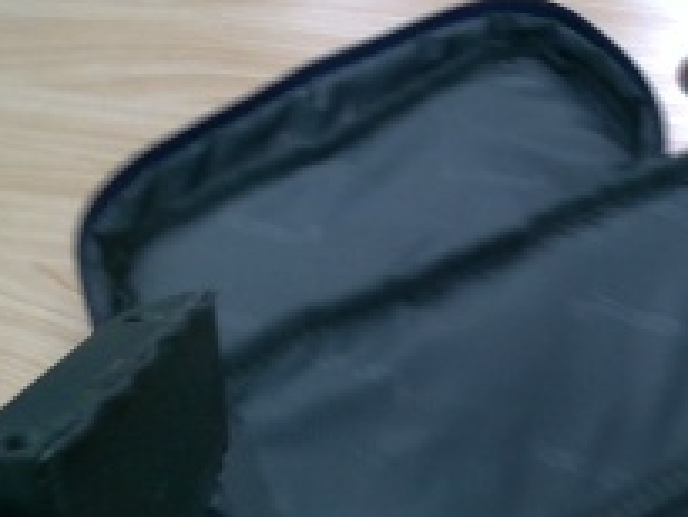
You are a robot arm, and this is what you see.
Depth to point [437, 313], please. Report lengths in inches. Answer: approx. 9.8 in
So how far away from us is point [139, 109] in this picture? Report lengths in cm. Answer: approx. 38.1 cm
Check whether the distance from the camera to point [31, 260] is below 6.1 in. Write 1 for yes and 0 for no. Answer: 0
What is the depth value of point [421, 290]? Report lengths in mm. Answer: approx. 253 mm
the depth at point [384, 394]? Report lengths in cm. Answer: approx. 23.6 cm
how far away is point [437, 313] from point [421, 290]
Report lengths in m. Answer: approx. 0.011 m
